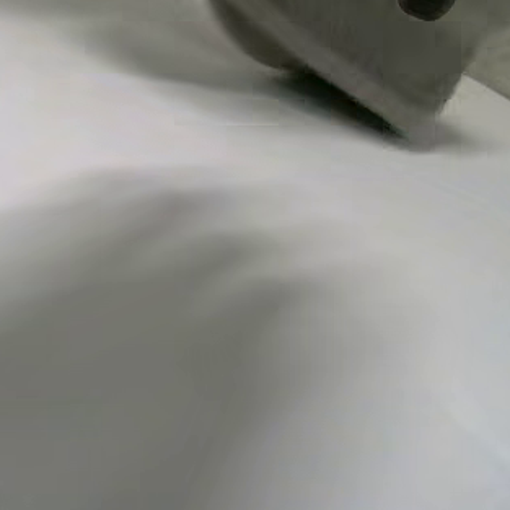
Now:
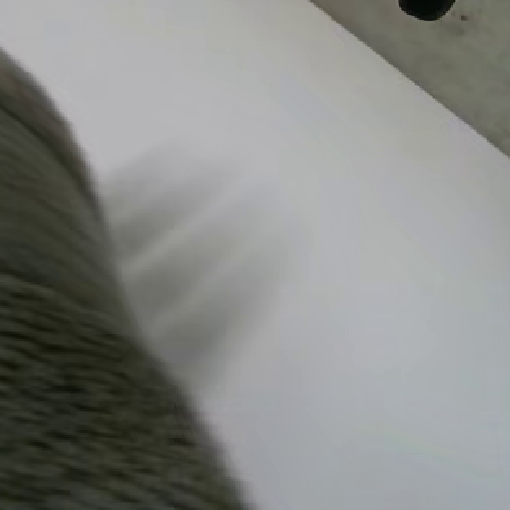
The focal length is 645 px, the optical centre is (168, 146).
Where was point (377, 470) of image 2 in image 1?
out of view
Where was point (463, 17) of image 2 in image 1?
out of view
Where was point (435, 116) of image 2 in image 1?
out of view
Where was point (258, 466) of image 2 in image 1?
out of view
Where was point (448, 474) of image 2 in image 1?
out of view
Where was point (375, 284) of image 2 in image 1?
out of view
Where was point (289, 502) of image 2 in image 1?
out of view
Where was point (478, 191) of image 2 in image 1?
out of view
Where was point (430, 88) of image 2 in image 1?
out of view
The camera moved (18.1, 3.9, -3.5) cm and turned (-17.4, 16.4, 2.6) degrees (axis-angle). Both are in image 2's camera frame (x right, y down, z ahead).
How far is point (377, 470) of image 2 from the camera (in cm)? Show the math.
Same point in image 1: out of view, so can't triangulate
Estimated depth ≈ 25.3 cm
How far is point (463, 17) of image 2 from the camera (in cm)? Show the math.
Same point in image 1: out of view, so can't triangulate
Estimated depth ≈ 61.1 cm
